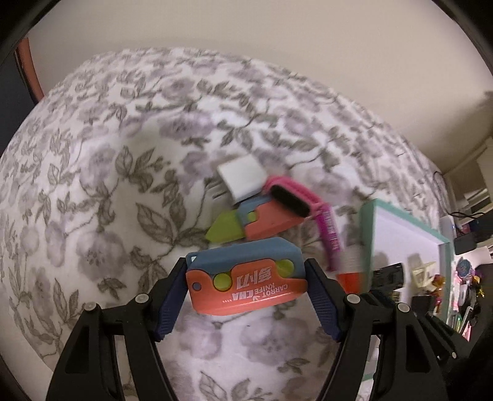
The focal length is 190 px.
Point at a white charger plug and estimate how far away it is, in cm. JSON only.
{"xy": [242, 180], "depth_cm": 18.5}
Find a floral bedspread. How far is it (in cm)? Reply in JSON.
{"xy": [92, 185], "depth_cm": 17.9}
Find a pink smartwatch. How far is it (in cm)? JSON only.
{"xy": [290, 197], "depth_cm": 17.7}
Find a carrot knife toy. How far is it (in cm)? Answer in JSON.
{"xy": [246, 281], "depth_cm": 10.1}
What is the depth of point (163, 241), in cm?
17.6
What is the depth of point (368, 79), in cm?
30.4
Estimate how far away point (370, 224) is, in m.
0.196
